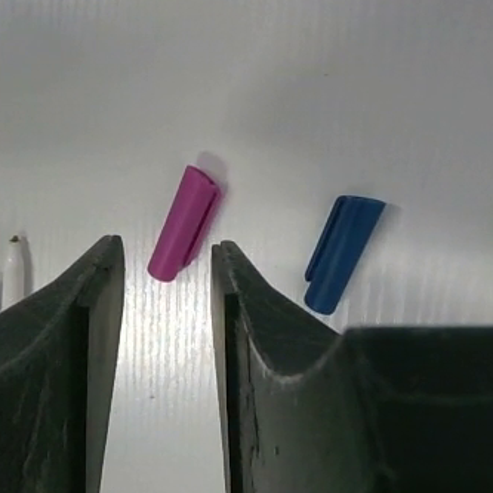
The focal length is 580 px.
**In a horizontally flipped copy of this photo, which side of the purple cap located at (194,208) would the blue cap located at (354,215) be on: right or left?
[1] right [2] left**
2

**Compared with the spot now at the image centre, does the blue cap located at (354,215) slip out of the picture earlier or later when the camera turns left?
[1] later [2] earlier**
2

